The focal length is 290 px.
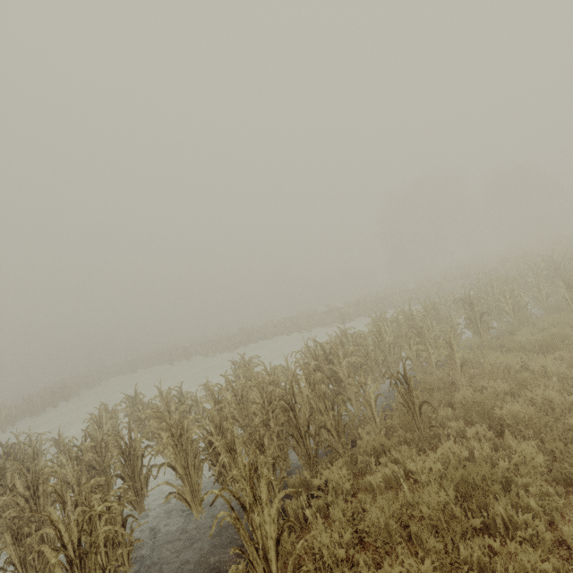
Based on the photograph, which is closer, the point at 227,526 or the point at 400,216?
the point at 227,526

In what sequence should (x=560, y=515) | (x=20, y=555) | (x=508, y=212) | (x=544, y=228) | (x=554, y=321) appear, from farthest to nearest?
(x=508, y=212) → (x=544, y=228) → (x=554, y=321) → (x=20, y=555) → (x=560, y=515)

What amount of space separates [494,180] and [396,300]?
2990 cm

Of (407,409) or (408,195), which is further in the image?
(408,195)

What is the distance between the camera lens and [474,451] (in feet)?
15.0

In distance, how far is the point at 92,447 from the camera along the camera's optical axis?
6883mm

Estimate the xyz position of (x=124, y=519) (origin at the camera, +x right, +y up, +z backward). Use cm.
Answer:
(-257, -370, -455)

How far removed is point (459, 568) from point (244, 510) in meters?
2.21

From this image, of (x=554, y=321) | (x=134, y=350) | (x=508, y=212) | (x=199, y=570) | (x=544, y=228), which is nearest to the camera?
(x=199, y=570)

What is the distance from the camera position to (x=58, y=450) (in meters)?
9.80

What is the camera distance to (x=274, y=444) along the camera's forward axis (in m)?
4.98

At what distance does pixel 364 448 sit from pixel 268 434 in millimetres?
1800

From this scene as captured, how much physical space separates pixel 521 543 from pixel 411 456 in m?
1.63

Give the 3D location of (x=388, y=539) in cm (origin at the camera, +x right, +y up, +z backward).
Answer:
(128, -318, -360)

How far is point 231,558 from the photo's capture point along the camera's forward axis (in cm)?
418

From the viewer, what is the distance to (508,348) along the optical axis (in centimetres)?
771

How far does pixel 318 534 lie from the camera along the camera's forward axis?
3635mm

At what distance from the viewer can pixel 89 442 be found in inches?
255

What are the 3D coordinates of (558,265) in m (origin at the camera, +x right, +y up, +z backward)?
(11.21, 0.87, -11.82)

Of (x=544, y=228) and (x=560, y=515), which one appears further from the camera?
(x=544, y=228)
